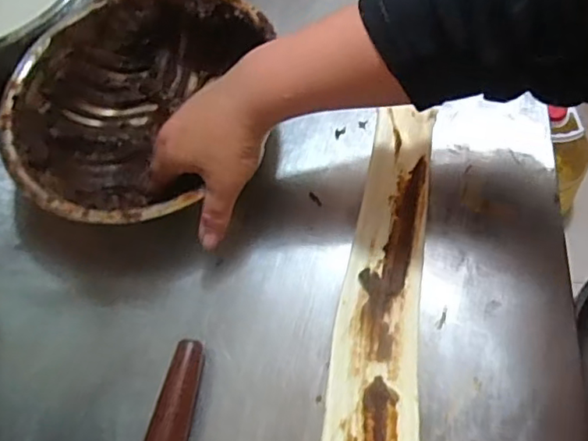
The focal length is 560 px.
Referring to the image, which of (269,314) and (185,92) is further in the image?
(185,92)

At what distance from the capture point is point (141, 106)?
57.4 cm

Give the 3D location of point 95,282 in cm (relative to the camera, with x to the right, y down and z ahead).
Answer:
(-15.8, 4.7, 52.7)

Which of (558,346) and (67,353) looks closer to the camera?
(558,346)

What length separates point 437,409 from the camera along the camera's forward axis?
420 millimetres

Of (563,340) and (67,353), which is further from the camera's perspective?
(67,353)

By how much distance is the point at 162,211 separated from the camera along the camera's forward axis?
44.1 cm

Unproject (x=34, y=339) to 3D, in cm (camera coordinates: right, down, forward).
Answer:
(-19.4, 8.7, 50.9)

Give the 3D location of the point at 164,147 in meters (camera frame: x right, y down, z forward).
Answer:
(-0.090, -0.056, 0.435)

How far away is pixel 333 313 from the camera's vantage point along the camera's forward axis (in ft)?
1.53

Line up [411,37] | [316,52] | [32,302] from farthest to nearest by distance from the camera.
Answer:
1. [32,302]
2. [316,52]
3. [411,37]

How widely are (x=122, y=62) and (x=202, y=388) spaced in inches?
12.23

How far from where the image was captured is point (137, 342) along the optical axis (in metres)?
0.49

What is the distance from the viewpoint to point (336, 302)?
1.530 ft

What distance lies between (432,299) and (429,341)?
0.03 metres

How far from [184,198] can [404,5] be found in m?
0.21

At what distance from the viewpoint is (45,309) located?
1.702 ft

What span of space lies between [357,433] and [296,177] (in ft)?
0.70

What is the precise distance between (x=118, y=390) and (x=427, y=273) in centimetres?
24.9

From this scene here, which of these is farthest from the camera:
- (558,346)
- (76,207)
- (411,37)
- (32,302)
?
(32,302)

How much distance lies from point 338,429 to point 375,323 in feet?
0.25

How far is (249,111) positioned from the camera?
38.8cm

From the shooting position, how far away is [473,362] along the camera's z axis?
423mm
